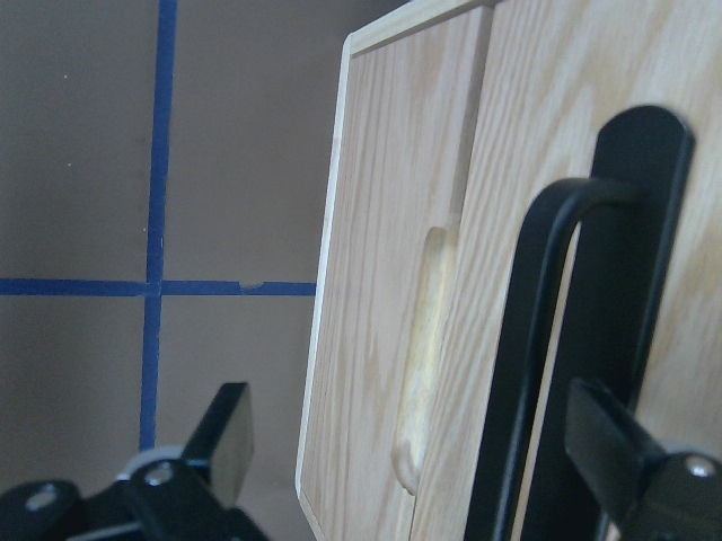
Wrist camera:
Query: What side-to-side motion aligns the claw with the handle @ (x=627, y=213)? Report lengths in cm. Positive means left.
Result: -6.0
